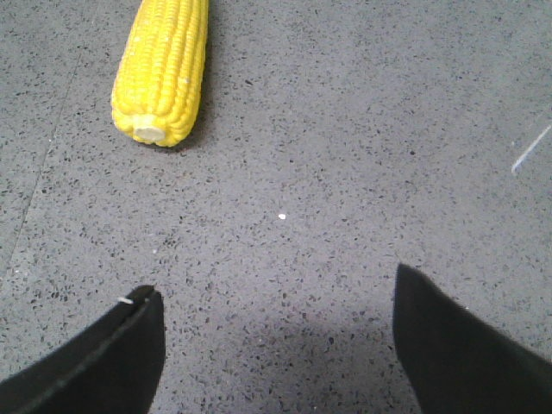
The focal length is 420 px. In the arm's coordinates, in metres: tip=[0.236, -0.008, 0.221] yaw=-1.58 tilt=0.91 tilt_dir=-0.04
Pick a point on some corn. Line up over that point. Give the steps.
Corn: at (156, 94)
Where the gripper would land: (275, 379)
Gap right in the image ≈ -0.068 m
Gap up in the image ≈ 0.144 m
Image right, in the arm's axes = (cos(yaw), sin(yaw)) = (cos(-1.58), sin(-1.58)) = (-0.009, -1.000)
Image up, in the arm's axes = (-sin(yaw), cos(yaw)) = (1.000, -0.009)
Move = gap right · image right + gap up · image up = -0.068 · (-0.009, -1.000) + 0.144 · (1.000, -0.009) = (0.145, 0.067) m
New position = tip + move = (0.236, -0.008) + (0.145, 0.067) = (0.381, 0.059) m
Length of the move = √(0.145² + 0.067²) = 0.160 m
Lined up to begin with (within 0.02 m)? 0.160 ≥ 0.02, so no
